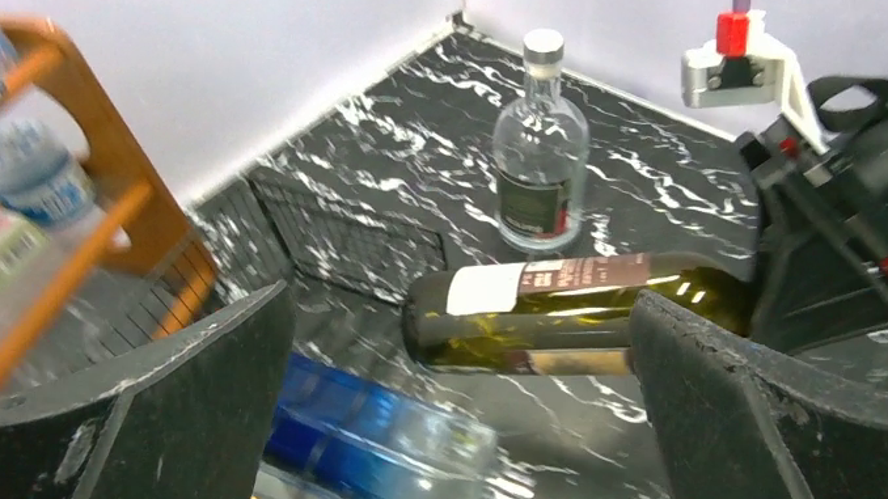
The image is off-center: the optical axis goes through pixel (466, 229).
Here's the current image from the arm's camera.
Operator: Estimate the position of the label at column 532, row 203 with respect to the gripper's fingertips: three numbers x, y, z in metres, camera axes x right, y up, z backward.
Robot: (0.067, 0.043, -0.407)
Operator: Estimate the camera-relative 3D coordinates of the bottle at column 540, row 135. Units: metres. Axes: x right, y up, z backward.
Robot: (0.066, 0.084, -0.509)
